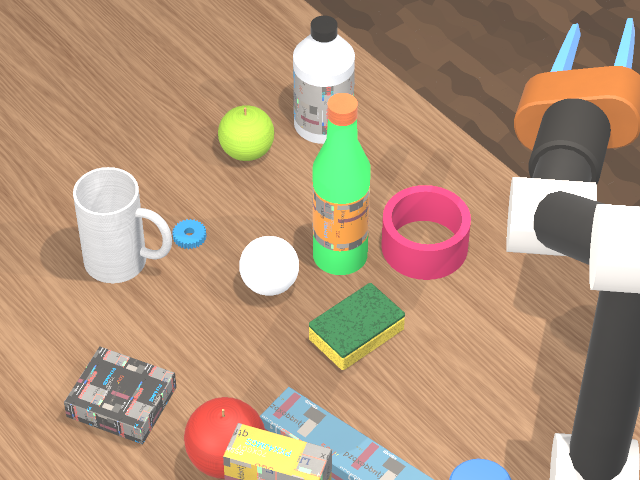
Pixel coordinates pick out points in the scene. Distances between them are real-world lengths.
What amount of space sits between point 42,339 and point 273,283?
0.819ft

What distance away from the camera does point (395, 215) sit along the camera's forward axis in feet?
6.241

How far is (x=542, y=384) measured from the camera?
178.9 cm

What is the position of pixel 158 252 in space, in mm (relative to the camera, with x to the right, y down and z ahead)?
(-172, 13, 1858)

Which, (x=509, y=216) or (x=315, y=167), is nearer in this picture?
(x=509, y=216)

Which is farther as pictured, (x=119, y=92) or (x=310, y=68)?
(x=119, y=92)

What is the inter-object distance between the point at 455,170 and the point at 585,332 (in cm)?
26.5

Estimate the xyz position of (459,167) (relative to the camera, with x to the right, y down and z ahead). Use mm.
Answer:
(160, -83, 1990)

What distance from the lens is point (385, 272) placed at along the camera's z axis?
1.888 m

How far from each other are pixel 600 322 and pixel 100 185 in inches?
26.59

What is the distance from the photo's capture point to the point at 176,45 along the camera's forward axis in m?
2.124

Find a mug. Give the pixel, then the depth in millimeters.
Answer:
(117, 231), 1816 millimeters

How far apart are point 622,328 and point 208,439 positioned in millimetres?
479

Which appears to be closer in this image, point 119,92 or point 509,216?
point 509,216

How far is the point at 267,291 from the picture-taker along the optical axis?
6.021 feet

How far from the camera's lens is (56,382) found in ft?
5.873

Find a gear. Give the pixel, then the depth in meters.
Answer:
(189, 239), 1.907 meters

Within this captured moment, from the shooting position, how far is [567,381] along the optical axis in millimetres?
1792

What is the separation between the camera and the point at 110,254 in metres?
1.841
